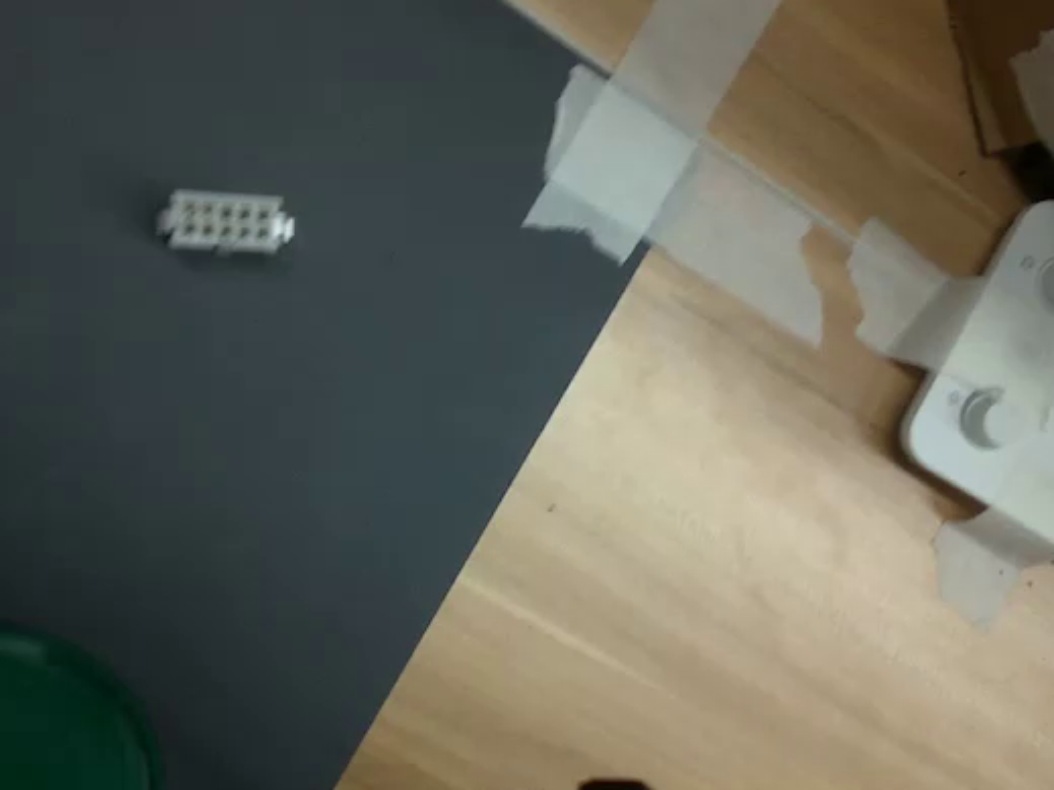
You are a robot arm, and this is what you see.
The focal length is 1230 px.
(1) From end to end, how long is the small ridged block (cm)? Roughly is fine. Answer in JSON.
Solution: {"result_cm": 3}
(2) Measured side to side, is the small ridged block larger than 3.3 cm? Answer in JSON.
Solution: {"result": false}
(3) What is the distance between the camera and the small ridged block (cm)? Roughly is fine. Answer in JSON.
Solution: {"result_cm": 29}
